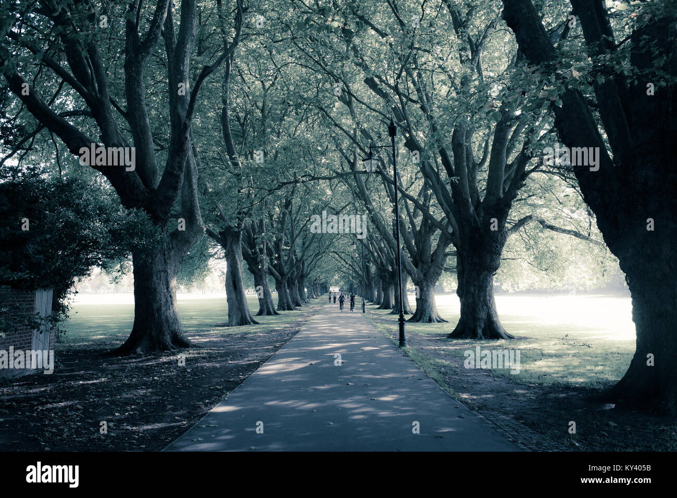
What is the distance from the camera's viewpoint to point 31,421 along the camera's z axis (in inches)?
241

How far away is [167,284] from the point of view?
44.4 feet

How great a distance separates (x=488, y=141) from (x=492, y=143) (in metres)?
3.73

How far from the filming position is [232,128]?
26328mm

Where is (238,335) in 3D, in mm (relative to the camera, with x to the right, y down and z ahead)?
(-4661, 4043, 19484)

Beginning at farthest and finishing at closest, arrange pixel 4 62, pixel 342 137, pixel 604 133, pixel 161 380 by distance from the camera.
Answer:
1. pixel 342 137
2. pixel 604 133
3. pixel 161 380
4. pixel 4 62

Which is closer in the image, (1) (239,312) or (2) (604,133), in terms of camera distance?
(2) (604,133)

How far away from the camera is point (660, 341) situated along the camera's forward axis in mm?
6180

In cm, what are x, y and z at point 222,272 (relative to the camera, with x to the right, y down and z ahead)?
(-1508, 310, 5428)

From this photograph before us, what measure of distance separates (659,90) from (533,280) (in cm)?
3326

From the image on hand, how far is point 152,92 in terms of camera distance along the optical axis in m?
17.1

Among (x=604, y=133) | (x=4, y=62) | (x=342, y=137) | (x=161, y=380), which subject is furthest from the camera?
(x=342, y=137)

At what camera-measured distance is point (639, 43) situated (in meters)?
6.21

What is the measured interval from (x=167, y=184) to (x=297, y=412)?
30.6ft

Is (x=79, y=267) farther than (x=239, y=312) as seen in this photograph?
No

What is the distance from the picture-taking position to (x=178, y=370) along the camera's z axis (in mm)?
10438

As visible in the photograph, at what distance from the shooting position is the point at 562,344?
592 inches

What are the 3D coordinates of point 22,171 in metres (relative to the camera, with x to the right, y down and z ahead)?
(-7.26, -1.77, 9.63)

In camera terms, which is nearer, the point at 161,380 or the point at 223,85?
the point at 161,380

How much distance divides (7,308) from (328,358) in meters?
7.21

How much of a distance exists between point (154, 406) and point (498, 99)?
8108mm

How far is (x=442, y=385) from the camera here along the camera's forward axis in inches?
316

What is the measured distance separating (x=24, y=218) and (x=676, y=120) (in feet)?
39.6
